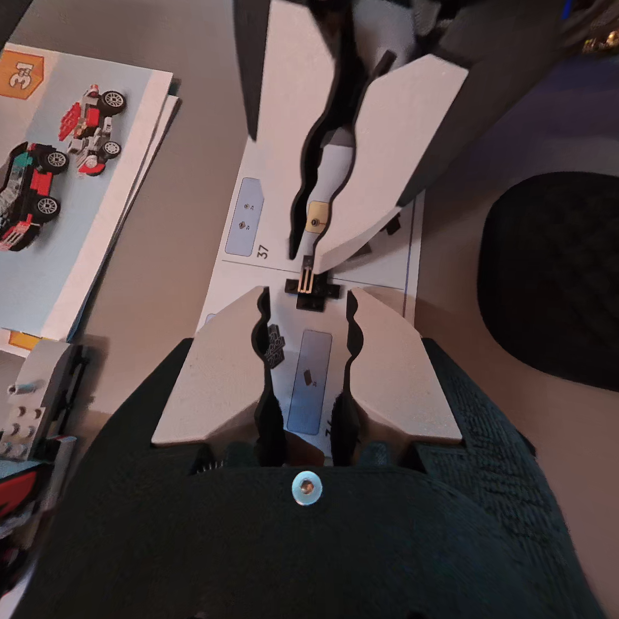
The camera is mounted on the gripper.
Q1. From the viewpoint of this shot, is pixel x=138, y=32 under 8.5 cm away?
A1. no

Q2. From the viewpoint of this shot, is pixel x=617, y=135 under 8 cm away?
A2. no

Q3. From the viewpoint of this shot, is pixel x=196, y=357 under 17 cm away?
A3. yes

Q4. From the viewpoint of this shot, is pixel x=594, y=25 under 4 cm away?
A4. no

